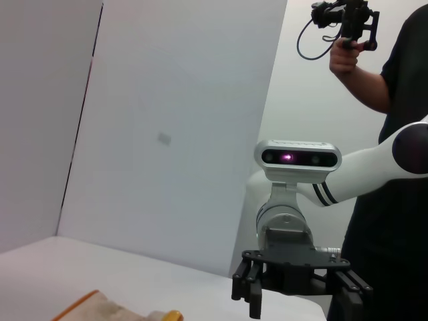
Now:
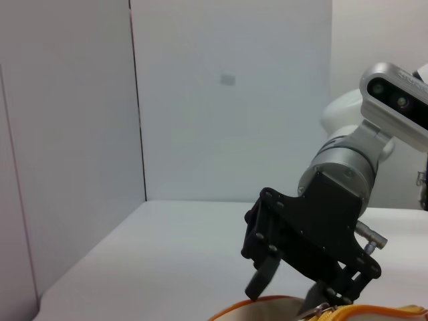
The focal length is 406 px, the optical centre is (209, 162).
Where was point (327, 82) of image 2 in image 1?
[249, 162]
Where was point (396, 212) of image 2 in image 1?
[288, 296]
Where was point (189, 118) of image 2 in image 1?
[120, 164]
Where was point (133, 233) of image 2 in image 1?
[27, 259]
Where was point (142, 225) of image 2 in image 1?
[40, 255]
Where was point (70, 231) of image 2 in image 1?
out of view
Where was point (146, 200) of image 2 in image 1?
[55, 235]
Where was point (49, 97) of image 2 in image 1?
out of view
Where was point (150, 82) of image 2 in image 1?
[92, 124]
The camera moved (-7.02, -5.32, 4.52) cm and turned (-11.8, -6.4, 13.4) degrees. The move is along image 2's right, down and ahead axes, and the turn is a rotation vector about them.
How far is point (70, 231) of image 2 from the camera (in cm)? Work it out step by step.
In image 1: out of view, so can't triangulate
Depth by eye ≈ 63.3 cm
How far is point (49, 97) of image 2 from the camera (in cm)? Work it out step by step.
In image 1: out of view, so can't triangulate
Depth by eye ≈ 57.8 cm
